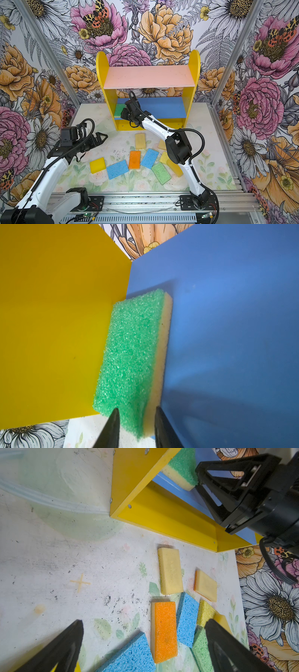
The spot at (32, 421) or the spot at (76, 320), farther from camera?
Answer: the spot at (76, 320)
Based on this photo, what's the distance between the shelf at (232, 321) and the spot at (79, 260)?
Answer: about 14.6 cm
Does the camera see the spot at (77, 435) at a greater distance than the shelf at (232, 321)?
Answer: yep
I need to know if the spot at (198, 298) is closer than 28 cm to the camera.
Answer: yep
The spot at (133, 433) is how far from the camera?
Answer: about 9.1 cm
State how much farther from the camera the spot at (79, 260) is than the spot at (265, 251).
Answer: about 2.7 cm
What's the spatial distance between the spot at (133, 433) and the spot at (32, 421)?
Answer: about 7.9 cm
